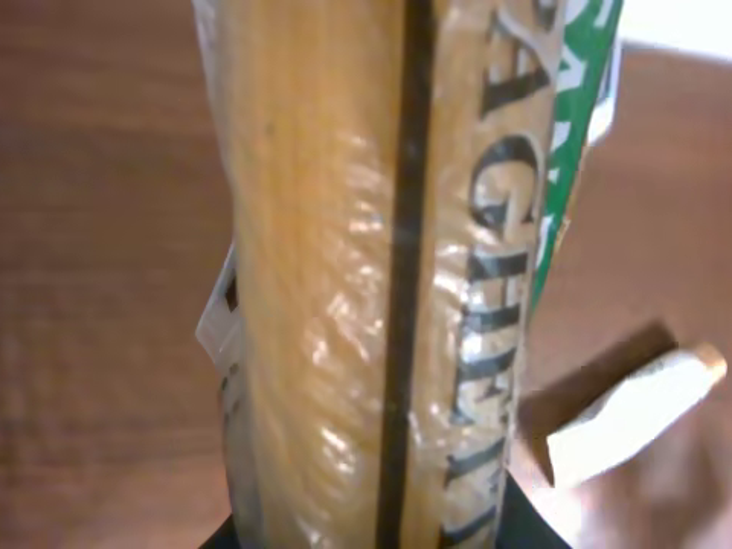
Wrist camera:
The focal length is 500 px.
(1) What's the range from the camera to pixel column 37, row 96?
a: 729 mm
b: 411 mm
c: 2302 mm
d: 1296 mm
Solution: b
(2) How far away from the viewer does pixel column 23, row 84 sit?
a: 176 mm
b: 268 mm
c: 409 mm
d: 624 mm
Solution: c
(3) Which has the lower depth value, pixel column 720, row 517 or pixel column 160, row 514?
a: pixel column 160, row 514
b: pixel column 720, row 517
Solution: a
